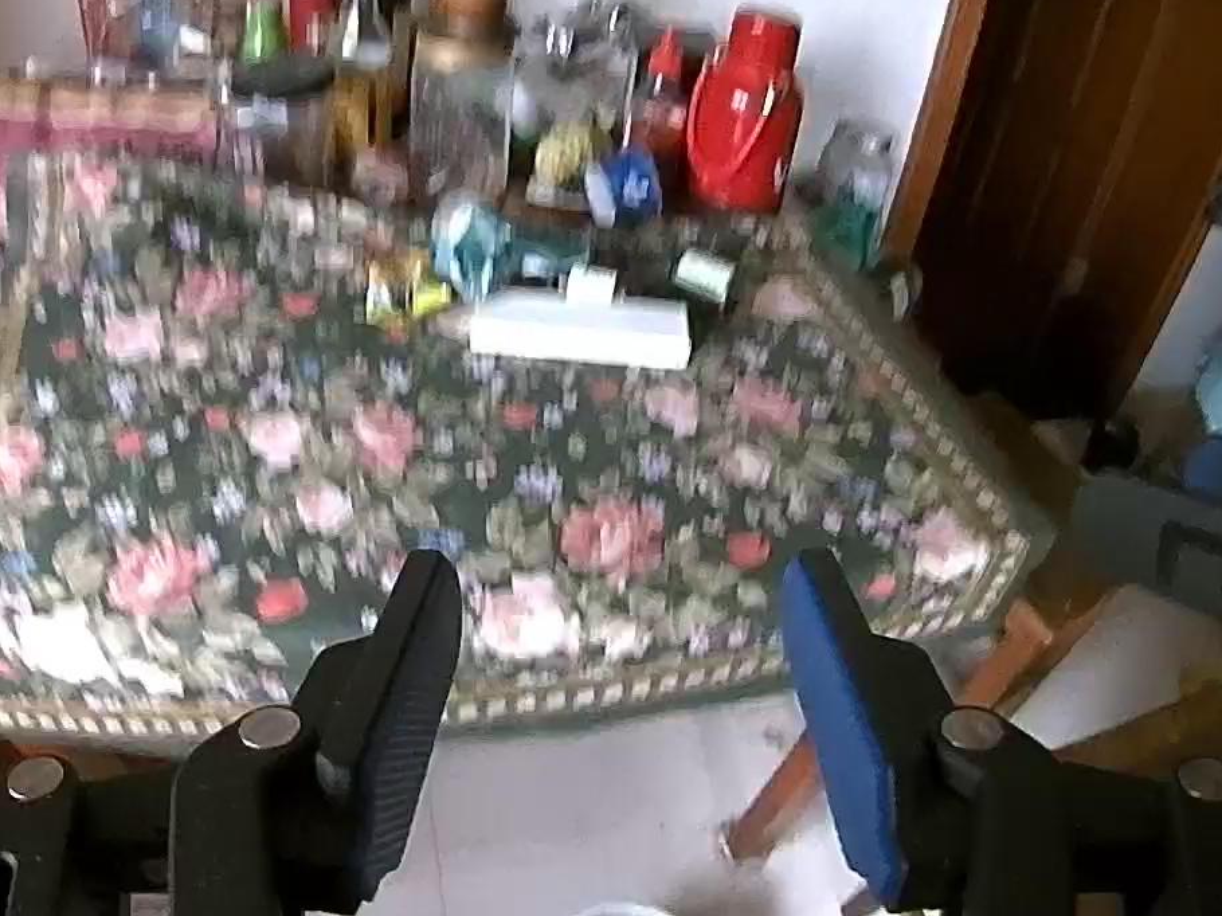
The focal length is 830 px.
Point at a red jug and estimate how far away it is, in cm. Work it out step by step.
Position in the image: (744, 106)
Edges: (691, 101), (800, 119)
Span in pixels = sqrt((800 - 691)^2 + (119 - 101)^2) = 110 px
Actual span ≈ 10.2 cm
Depth = focal length * actual span / span in pixels = 830 * 10.2 / 110 = 77.0 cm
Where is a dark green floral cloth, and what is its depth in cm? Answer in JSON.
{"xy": [177, 476], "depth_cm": 44.6}
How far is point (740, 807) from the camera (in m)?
1.017
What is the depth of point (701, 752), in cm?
108.4
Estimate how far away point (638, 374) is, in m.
0.577
